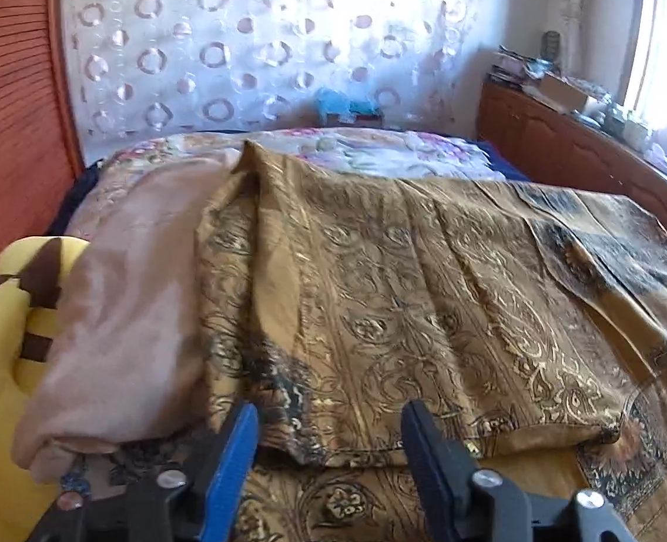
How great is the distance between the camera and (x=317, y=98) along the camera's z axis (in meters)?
1.837

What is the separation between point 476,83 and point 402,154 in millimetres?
1303

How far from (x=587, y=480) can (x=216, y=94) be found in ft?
6.634

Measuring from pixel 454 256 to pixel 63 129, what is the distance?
1.103m

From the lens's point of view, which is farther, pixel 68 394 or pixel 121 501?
pixel 68 394

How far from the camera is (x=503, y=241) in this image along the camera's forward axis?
0.263 m

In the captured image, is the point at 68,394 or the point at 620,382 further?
the point at 620,382

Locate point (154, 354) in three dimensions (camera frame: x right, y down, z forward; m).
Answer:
(-0.076, 0.033, 0.137)

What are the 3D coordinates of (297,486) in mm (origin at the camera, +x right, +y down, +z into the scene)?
(-14, 83, 123)

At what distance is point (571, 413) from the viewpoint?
0.485 ft

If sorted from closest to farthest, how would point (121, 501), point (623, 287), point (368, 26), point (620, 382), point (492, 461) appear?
1. point (121, 501)
2. point (492, 461)
3. point (620, 382)
4. point (623, 287)
5. point (368, 26)

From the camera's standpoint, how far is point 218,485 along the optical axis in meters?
0.068

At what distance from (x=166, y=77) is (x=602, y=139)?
6.903ft

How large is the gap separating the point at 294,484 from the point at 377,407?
0.049 meters

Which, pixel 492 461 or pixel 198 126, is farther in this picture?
pixel 198 126

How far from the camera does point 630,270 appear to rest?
0.261 meters

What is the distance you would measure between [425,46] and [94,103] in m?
1.828

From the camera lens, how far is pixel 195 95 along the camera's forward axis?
1657 mm

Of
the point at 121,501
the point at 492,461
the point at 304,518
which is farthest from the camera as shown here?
the point at 492,461

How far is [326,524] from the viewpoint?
0.112 meters

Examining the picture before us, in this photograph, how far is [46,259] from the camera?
0.289m

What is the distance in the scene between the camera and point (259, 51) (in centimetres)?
160.4

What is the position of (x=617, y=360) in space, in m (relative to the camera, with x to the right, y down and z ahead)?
(0.189, 0.052, 0.180)
